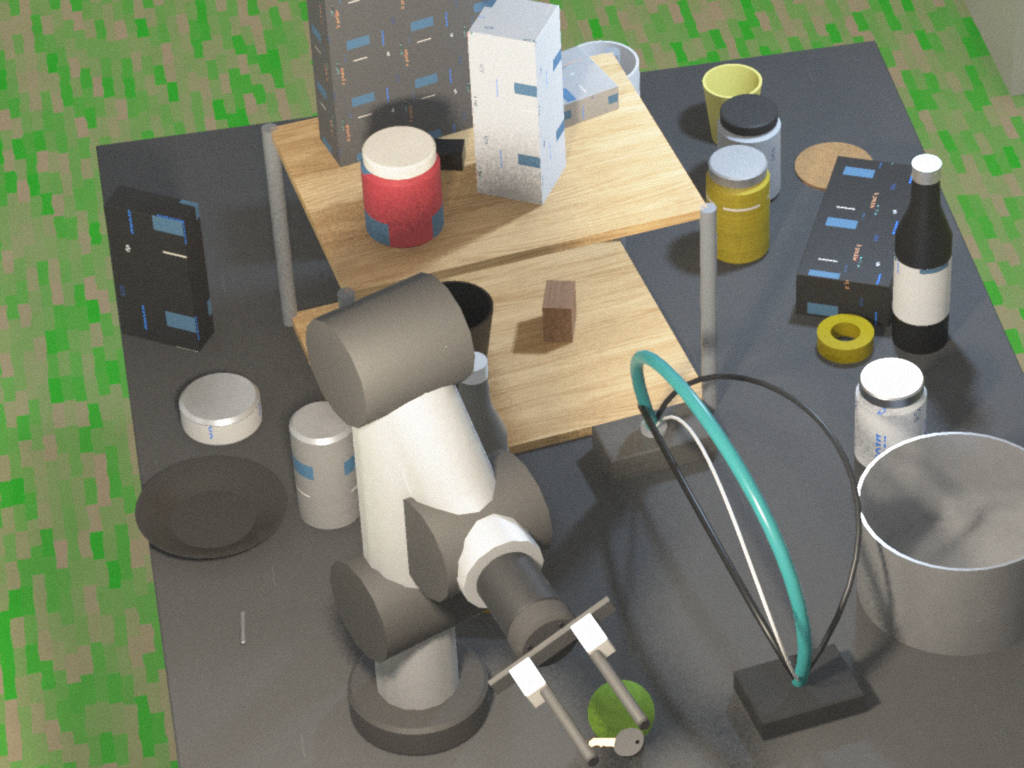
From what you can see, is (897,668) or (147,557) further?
(147,557)

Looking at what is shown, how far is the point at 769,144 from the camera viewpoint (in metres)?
3.855

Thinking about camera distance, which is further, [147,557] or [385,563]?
[147,557]

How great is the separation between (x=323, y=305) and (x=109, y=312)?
1.493 meters

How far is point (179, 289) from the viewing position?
12.149 ft

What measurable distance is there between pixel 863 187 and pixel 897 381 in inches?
15.46

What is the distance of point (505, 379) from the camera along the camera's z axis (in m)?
3.678

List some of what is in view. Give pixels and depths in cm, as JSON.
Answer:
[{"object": "can", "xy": [324, 467], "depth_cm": 346.6}, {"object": "jar", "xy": [402, 187], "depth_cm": 339.6}]

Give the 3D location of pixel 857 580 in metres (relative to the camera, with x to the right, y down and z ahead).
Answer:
(0.340, 0.193, 3.415)

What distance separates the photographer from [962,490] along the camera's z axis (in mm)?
3466

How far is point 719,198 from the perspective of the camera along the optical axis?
3.772m

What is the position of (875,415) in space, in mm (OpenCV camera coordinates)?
(366, 32, 3501)

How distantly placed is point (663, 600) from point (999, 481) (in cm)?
35.4

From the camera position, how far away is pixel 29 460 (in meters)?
4.990

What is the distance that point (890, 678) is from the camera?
332.9 cm

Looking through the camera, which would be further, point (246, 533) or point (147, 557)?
point (147, 557)

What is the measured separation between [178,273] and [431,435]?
28.45 inches

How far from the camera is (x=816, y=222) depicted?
12.429 feet
